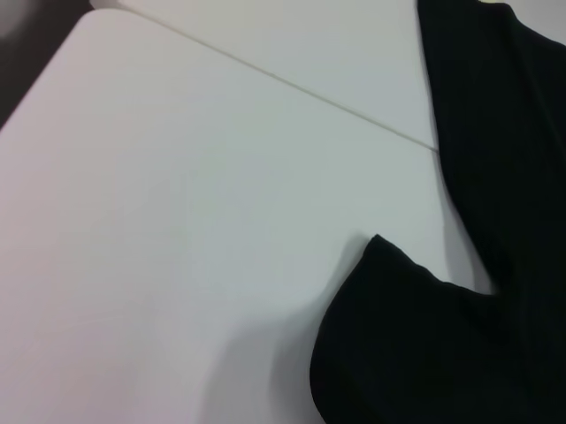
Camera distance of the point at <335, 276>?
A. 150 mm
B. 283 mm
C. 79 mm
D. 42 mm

B

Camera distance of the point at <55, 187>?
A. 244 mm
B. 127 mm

A

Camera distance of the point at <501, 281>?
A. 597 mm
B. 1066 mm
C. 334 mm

C

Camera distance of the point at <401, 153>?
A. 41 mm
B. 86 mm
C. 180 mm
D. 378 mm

D

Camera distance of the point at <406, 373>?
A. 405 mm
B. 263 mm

B

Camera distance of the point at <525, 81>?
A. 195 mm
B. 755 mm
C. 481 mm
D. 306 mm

C

